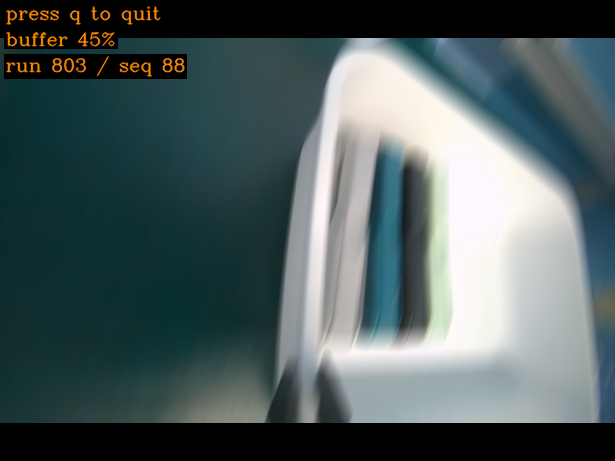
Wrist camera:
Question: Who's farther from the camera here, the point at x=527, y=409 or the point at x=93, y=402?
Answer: The point at x=527, y=409

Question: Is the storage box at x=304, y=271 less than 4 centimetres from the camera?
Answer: No

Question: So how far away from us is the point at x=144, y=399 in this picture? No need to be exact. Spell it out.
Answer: Twelve centimetres

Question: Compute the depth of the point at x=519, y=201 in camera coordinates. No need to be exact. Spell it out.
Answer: Twenty-four centimetres

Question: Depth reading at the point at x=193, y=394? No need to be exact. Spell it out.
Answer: Thirteen centimetres

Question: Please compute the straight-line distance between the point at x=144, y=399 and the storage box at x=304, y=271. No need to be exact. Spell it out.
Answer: Twelve centimetres

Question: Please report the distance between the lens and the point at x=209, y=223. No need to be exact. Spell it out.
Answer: Fourteen centimetres

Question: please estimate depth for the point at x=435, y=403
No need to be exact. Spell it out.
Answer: Nineteen centimetres

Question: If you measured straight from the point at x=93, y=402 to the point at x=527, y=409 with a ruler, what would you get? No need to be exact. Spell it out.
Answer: Thirty-seven centimetres

